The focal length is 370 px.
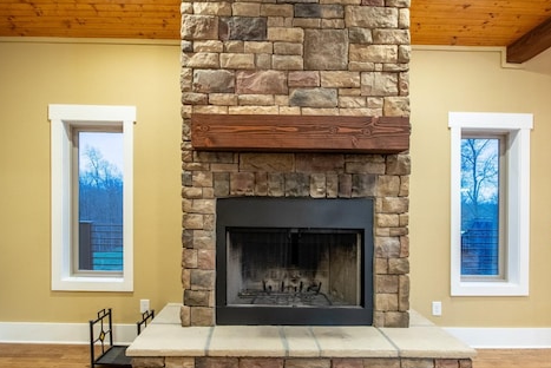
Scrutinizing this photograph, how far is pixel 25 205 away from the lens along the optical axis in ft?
10.1

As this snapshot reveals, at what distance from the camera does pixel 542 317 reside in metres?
3.26

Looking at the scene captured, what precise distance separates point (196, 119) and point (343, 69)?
1.04 meters

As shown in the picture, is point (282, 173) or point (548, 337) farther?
point (548, 337)

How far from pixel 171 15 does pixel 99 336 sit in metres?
2.61

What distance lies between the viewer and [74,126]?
3.24 meters

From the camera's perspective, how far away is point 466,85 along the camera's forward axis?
3320 millimetres

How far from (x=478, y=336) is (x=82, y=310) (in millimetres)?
3362

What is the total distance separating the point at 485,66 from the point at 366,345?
2580 mm

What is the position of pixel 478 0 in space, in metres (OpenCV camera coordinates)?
(1.48, -1.34, 2.90)

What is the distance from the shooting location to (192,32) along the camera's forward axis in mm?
2495

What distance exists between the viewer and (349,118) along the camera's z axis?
2361mm

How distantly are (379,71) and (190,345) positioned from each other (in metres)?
2.11

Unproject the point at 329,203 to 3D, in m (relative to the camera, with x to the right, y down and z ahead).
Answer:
(0.36, 0.14, 2.57)

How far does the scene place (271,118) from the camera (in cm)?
232

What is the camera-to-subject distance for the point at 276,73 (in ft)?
8.28

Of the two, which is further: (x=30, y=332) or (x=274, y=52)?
(x=30, y=332)

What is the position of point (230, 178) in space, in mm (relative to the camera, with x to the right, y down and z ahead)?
(-305, -33, 2508)

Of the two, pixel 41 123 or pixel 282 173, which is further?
pixel 41 123

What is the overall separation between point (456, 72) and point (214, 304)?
276 centimetres

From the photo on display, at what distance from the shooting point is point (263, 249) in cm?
275
